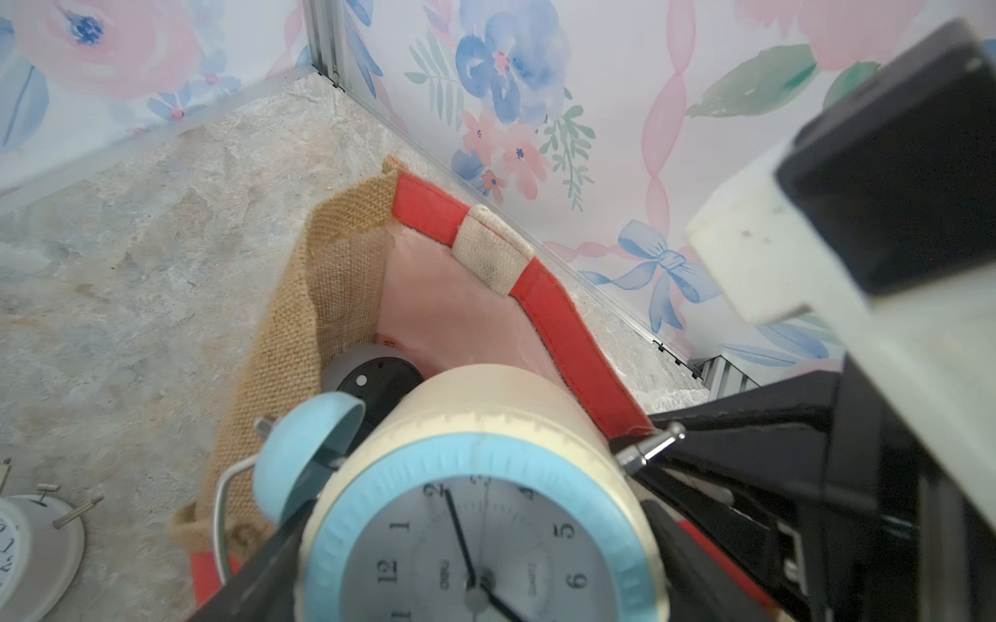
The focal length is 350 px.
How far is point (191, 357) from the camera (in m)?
0.319
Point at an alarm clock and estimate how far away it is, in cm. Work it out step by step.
Location: (479, 517)
Opposite edges: (254, 493), (633, 493)
Size in pixels = 633 − 254 = 379 px
True size ≈ 9.3 cm
Distance from the camera = focal length × true size / size in pixels = 350 × 9.3 / 379 = 8.6 cm
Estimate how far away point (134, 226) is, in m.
0.350
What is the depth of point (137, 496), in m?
0.272
